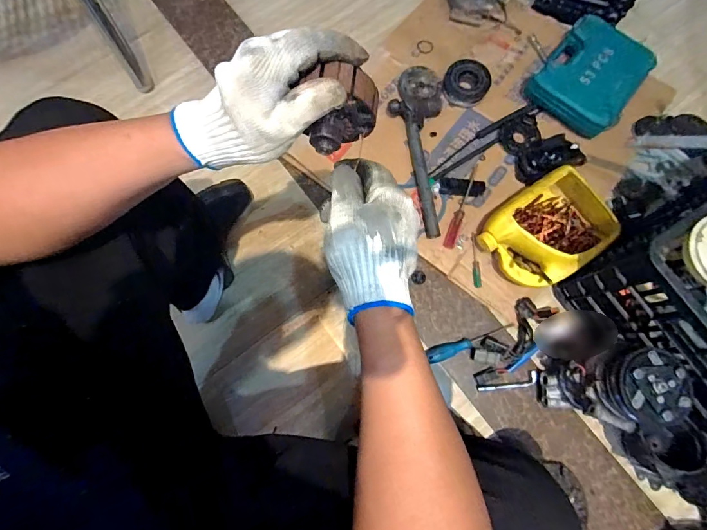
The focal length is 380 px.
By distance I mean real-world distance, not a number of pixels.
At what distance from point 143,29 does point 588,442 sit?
136.7 cm

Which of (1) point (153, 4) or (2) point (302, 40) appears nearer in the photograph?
(2) point (302, 40)

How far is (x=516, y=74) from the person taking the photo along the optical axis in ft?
3.054

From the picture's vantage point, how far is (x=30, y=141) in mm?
299

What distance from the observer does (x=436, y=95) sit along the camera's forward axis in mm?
907

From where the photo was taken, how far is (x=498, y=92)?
91.5cm

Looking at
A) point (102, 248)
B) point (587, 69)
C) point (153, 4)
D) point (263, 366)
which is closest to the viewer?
point (102, 248)

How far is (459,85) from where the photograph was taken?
2.938 feet

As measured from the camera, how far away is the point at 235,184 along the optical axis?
78.1cm

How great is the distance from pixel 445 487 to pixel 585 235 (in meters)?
0.716

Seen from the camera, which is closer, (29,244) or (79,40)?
(29,244)

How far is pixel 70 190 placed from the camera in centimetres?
29.3

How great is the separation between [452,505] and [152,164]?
32.6 cm

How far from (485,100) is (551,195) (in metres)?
0.281

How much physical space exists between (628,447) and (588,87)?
748mm

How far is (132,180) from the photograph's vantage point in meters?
0.304

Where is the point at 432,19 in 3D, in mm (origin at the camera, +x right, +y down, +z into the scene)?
(202, -630, 976)

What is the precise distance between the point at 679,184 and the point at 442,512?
3.201 ft

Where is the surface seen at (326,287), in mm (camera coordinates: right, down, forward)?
(-58, 47, 804)

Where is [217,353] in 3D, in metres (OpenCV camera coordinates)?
(-0.276, 0.180, 0.774)

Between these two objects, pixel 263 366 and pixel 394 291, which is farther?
pixel 263 366

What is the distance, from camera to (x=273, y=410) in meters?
0.752

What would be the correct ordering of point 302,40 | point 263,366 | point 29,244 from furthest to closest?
point 263,366 → point 29,244 → point 302,40
